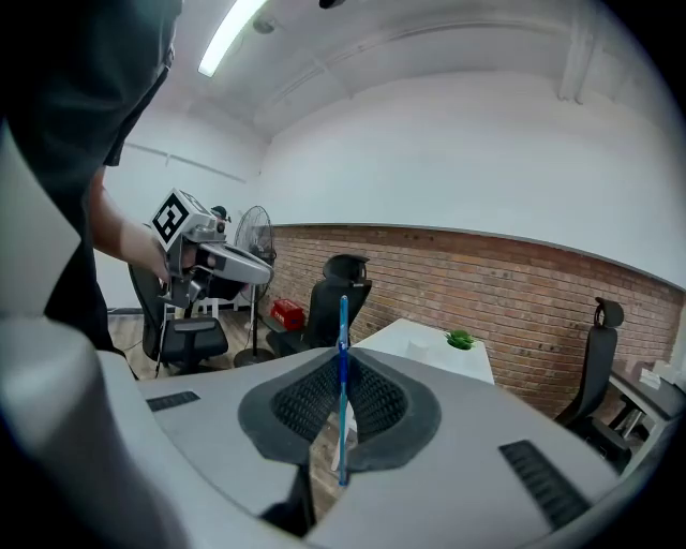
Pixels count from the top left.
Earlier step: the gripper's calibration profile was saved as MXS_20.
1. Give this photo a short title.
Gripper view of a brick-walled office
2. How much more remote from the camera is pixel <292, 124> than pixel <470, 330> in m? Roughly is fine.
1.1 m.
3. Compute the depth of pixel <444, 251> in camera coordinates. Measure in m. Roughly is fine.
About 1.0 m from the camera.
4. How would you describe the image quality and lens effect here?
The room is brightly lit, and the wide fisheye lens bends straight lines and darkens the corners.
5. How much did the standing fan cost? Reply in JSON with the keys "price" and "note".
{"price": null, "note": "The photo can't show what the fan cost."}
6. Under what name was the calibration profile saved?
MXS_20
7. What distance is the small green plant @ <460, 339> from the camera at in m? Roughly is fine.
Close to 0.6 m.
